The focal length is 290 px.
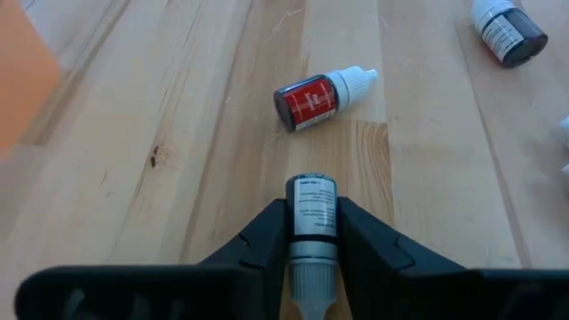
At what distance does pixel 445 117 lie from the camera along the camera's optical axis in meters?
0.133

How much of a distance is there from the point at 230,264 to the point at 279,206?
0.038 metres

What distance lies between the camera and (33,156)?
0.415 feet

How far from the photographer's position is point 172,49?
6.19 inches

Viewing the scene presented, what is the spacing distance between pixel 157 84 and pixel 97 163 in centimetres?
4.8

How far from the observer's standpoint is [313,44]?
0.158 meters

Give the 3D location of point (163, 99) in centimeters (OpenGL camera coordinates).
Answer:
(-6.0, 3.1, -14.1)

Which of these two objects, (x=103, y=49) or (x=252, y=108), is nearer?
(x=252, y=108)

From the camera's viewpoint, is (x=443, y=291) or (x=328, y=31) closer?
(x=443, y=291)

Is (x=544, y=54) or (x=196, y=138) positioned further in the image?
(x=544, y=54)

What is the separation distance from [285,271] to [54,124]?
0.128 metres

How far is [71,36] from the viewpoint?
163 millimetres

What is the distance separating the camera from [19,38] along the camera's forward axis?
4.92 inches

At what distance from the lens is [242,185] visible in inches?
4.68

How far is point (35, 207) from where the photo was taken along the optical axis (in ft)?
0.378

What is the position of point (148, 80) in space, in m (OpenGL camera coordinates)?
(-0.071, 0.042, -0.147)

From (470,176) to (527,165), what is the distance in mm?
26

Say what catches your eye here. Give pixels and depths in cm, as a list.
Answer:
- dark dropper bottle (310, 209): 9.4 cm
